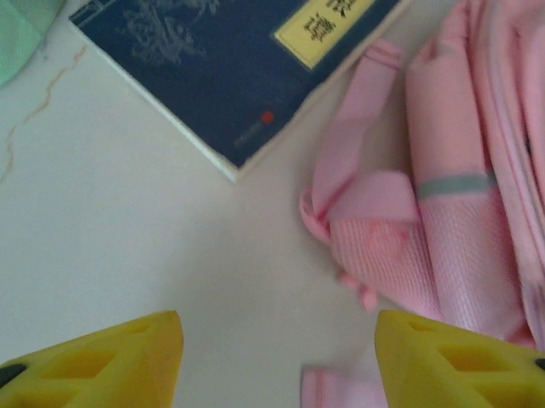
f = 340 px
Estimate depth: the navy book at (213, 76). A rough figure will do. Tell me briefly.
The distance between the lens and the navy book at (213, 76) is 19cm.
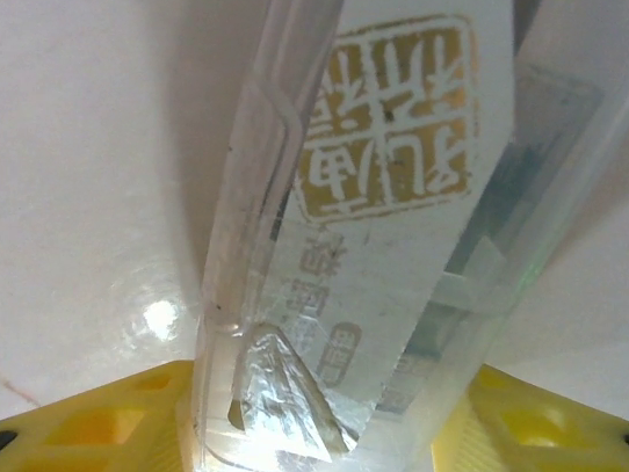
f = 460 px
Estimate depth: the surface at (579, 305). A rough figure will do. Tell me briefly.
The distance between the lens and the surface at (579, 305) is 9cm.
